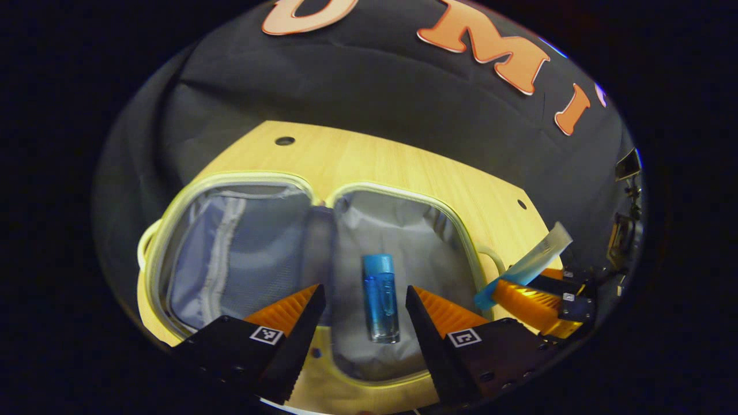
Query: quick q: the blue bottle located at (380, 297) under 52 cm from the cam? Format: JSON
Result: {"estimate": true}
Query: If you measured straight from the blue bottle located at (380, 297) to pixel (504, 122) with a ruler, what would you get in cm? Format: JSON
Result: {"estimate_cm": 65.9}
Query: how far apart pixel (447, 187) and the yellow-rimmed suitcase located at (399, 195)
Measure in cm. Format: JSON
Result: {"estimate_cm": 25.1}
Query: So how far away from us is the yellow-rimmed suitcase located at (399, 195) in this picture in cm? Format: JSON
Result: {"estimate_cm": 31.3}
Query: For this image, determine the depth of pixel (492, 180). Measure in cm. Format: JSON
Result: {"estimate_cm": 61.8}
